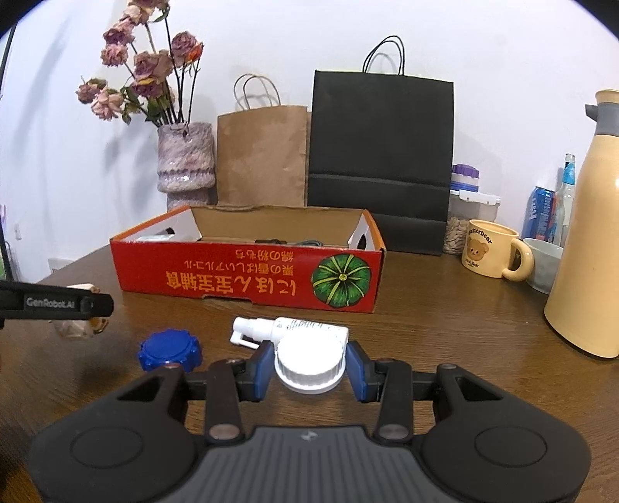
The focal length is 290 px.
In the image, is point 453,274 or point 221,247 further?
point 453,274

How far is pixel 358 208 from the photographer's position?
493 millimetres

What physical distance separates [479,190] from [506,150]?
0.399 ft

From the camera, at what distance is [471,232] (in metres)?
0.420

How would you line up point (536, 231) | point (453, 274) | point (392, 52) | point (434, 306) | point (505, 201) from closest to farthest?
point (434, 306) → point (453, 274) → point (392, 52) → point (536, 231) → point (505, 201)

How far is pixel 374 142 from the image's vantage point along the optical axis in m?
0.447

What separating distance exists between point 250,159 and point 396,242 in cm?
33.0

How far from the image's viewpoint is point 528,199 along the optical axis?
51.4 cm

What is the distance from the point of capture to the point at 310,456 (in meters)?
0.049

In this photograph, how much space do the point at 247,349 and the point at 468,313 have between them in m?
0.250

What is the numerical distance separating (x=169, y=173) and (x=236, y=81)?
0.878 ft

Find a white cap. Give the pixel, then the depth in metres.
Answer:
(308, 364), 0.135 metres

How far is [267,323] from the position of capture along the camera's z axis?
0.772 ft

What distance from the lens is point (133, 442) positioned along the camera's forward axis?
45mm

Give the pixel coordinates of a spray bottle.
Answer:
(302, 329)

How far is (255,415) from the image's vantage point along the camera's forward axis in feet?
0.574

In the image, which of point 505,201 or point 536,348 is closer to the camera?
point 536,348

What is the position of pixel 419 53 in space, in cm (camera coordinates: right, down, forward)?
(23.2, -48.3, 43.9)

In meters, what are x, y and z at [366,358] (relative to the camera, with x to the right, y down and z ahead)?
(0.023, 0.032, 0.112)
